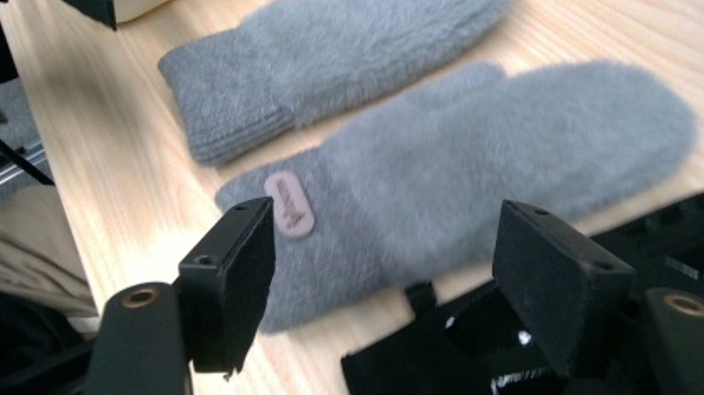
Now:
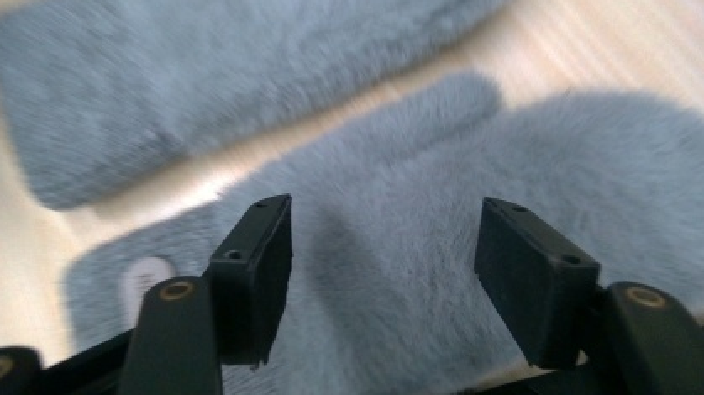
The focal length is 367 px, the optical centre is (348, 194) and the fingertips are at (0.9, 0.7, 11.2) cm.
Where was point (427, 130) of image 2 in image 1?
[459, 90]
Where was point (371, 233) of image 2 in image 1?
[422, 150]
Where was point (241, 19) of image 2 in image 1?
[333, 34]
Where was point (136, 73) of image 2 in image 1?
[262, 72]
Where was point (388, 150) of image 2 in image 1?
[435, 102]
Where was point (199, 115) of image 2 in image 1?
[305, 91]
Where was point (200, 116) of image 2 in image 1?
[307, 92]
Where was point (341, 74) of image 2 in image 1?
[398, 66]
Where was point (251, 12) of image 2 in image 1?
[339, 30]
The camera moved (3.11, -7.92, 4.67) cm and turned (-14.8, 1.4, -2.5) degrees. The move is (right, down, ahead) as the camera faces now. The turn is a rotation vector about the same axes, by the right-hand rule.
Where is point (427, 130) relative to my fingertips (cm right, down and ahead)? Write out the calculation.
In image 1: (459, 90)
Lens distortion: small
Corrected for the turn = (459, 90) rotated by (14.8, -1.4, 2.5) degrees = (469, -16)
Shift in y = -16 - 130 = -146 px
Pixels from centre = -16 - 194 = -210 px
Depth = (focal length * move down - pixels from centre * move ahead) / shift = (367 * (-7.92) - (-210) * 4.67) / (-146) = (-2906.64 - (-980.7)) / (-146) = -1925.94 / (-146) = 13.2 cm
Right of the camera = (x - centre x) * depth / focal length = (427 - 348) * 13.2 / 367 = 2.8 cm
Down from the camera = (y - centre y) * depth / focal length = (130 - 194) * 13.2 / 367 = -2.3 cm
From the fingertips = (right, down, depth) - fingertips = (2.8, -2.3, 13.2) - (0.9, 0.7, 11.2) = (1.9, -3.0, 2.0) cm
Between the fingers? no
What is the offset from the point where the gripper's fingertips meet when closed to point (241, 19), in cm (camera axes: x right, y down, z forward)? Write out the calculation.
In image 1: (333, 34)
Lens distortion: small
Corrected for the turn = (333, 34) rotated by (14.8, -1.4, 2.5) degrees = (331, -98)
Shift in y = -98 - 19 = -117 px
Pixels from centre = -98 - 194 = -292 px
Depth = (focal length * move down - pixels from centre * move ahead) / shift = (367 * (-7.92) - (-292) * 4.67) / (-117) = (-2906.64 - (-1363.64)) / (-117) = -1543 / (-117) = 13.2 cm
Right of the camera = (x - centre x) * depth / focal length = (241 - 348) * 13.2 / 367 = -3.8 cm
Down from the camera = (y - centre y) * depth / focal length = (19 - 194) * 13.2 / 367 = -6.3 cm
From the fingertips = (right, down, depth) - fingertips = (-3.8, -6.3, 13.2) - (0.9, 0.7, 11.2) = (-4.7, -7.0, 2.0) cm
Between the fingers? no
